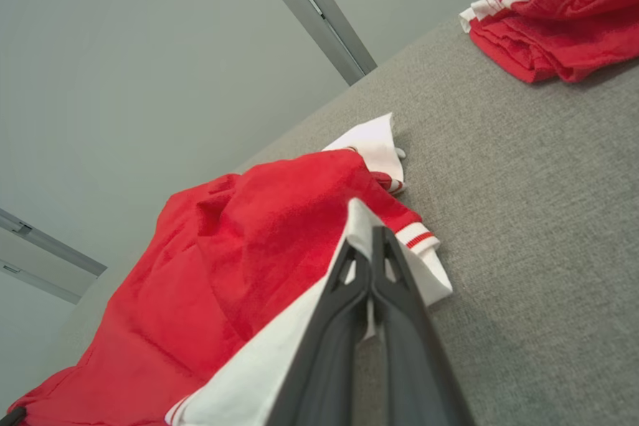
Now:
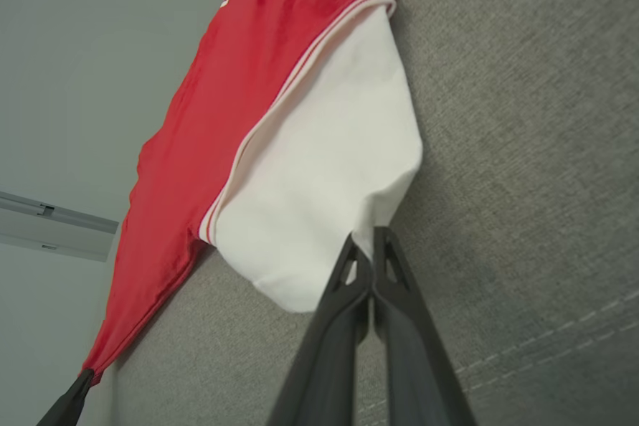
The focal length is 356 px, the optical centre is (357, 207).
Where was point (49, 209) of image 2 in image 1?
[27, 229]
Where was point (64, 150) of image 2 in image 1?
[67, 180]
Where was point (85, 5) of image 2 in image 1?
[144, 65]
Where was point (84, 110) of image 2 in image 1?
[103, 150]
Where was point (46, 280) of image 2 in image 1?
out of view
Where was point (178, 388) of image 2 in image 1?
out of view
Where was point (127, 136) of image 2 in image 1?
[135, 184]
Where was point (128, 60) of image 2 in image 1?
[165, 121]
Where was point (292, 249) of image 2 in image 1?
out of view
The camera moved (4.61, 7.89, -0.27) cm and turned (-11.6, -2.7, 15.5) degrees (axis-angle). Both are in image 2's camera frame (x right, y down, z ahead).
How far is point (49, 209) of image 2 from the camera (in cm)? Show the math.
Same point in image 1: (27, 229)
Lens distortion: too large to triangulate
Depth ≈ 86.8 cm
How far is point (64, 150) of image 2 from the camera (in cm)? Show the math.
Same point in image 1: (67, 180)
Lens distortion: too large to triangulate
Depth ≈ 76.4 cm
